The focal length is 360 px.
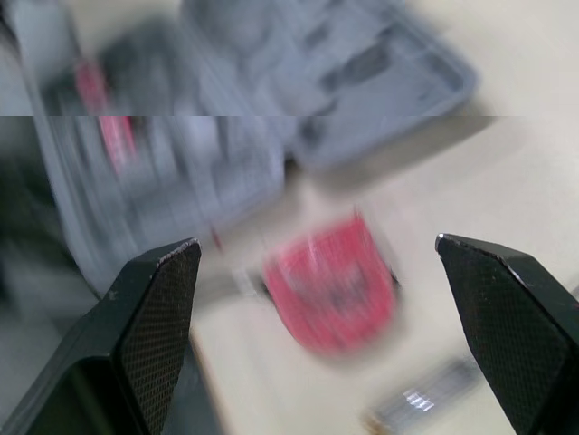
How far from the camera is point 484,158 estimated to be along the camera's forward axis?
0.20 metres

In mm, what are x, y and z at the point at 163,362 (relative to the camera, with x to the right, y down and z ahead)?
(-25, 29, 71)

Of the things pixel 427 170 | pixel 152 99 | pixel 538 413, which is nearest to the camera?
pixel 538 413

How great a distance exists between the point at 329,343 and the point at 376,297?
0.100ft

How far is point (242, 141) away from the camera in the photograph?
0.670 feet

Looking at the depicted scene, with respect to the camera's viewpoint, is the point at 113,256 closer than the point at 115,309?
No

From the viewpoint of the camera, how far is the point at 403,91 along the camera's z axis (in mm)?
213

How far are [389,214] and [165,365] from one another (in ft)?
0.49

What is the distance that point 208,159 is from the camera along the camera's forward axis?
0.21m

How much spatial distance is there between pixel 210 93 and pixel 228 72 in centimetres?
1.8

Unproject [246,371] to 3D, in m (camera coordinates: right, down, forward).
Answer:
(-0.022, 0.078, 0.180)

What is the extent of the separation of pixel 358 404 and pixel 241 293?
0.08 metres

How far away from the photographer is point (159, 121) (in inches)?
8.91

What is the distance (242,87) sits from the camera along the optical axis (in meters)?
0.22

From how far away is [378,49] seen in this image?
0.729ft

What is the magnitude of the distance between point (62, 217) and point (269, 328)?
0.435 feet

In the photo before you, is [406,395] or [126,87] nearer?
[406,395]

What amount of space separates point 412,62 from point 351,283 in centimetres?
14.3

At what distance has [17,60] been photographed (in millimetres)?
249

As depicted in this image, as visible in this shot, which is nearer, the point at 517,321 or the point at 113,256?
the point at 517,321

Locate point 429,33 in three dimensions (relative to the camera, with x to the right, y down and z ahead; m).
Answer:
(0.083, -0.110, 0.212)

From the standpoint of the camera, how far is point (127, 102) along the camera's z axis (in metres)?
0.24

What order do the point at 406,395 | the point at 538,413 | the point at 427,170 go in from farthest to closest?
the point at 427,170
the point at 406,395
the point at 538,413
